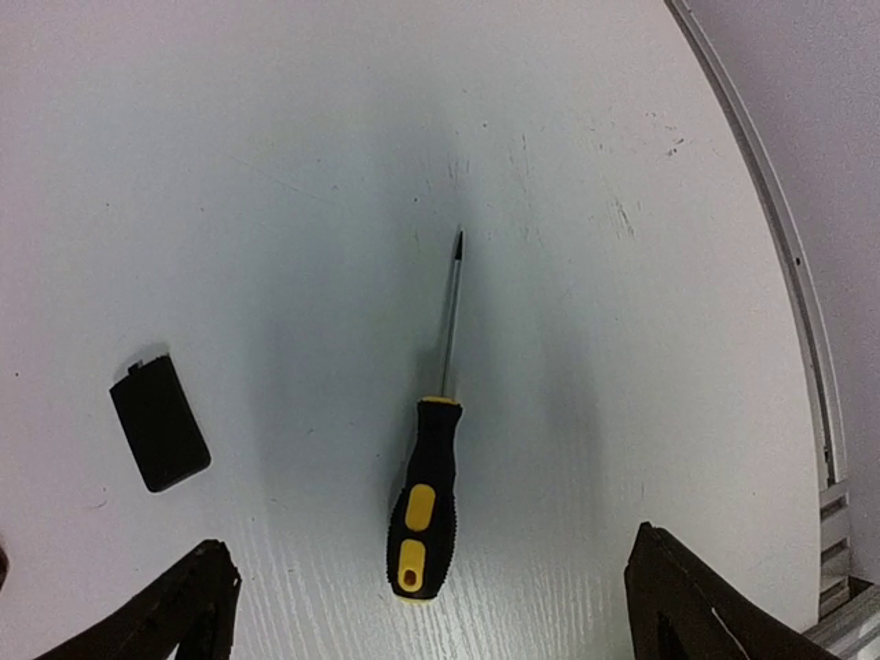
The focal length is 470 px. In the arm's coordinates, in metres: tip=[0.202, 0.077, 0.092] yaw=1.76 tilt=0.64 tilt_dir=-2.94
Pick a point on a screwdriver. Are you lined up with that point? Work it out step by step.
Screwdriver: pixel (426, 495)
Going straight down, the gripper lands at: (430, 505)
Offset right in the image ~ -0.001 m
Offset up in the image ~ 0.003 m
Image right, in the arm's axes = (cos(yaw), sin(yaw)) = (cos(1.76), sin(1.76)) = (-0.188, 0.982)
Image up, in the arm's axes = (-sin(yaw), cos(yaw)) = (-0.982, -0.188)
Move = offset right * image right + offset up * image up = -0.001 * (-0.188, 0.982) + 0.003 * (-0.982, -0.188) = (-0.003, -0.002) m
Goal = tip + move = (0.202, 0.077) + (-0.003, -0.002) = (0.199, 0.075) m
Length of the move = sqrt((-0.003)**2 + (-0.002)**2) = 0.004 m
Lined up (within 0.02 m)? 0.004 < 0.02, so yes
